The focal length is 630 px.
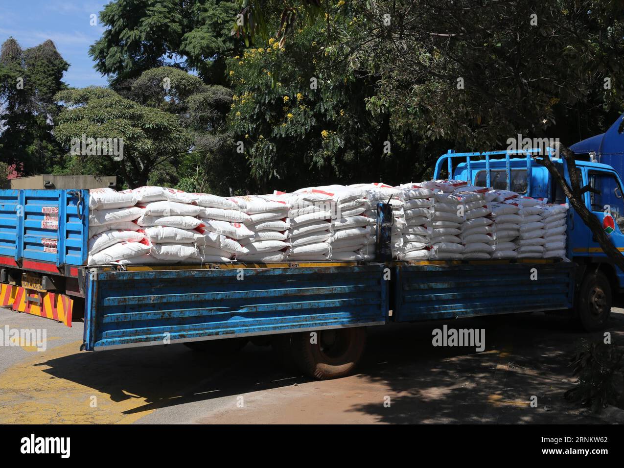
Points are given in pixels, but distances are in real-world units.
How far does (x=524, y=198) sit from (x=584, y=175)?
1.59m

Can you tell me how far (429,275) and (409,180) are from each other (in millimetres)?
12616

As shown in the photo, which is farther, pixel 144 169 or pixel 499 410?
pixel 144 169

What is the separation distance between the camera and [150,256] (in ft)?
18.3

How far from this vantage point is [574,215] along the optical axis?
9.28m

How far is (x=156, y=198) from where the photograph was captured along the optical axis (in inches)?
224

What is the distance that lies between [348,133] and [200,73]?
513 inches

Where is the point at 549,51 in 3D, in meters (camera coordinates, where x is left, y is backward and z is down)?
(-3.16, -8.36, -2.43)

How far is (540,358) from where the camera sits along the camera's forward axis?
27.2 ft

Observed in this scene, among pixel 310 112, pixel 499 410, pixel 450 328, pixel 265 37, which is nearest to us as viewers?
pixel 265 37

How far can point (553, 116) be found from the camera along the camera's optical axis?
30.1 feet

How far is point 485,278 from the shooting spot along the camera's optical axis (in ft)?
26.5

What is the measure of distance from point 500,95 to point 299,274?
3.97m

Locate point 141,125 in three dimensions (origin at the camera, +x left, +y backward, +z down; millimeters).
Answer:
(6303, -23303, -4019)

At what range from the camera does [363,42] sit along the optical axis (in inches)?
357

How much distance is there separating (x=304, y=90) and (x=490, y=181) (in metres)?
7.37

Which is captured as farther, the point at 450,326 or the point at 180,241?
the point at 450,326

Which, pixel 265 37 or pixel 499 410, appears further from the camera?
pixel 499 410

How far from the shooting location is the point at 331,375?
6870mm

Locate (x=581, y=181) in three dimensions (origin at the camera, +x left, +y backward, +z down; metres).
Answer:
(-3.99, -9.35, -0.77)

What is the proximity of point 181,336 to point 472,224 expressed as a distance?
13.1 feet

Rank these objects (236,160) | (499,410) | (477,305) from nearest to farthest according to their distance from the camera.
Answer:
(499,410)
(477,305)
(236,160)

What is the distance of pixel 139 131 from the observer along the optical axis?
22.7m
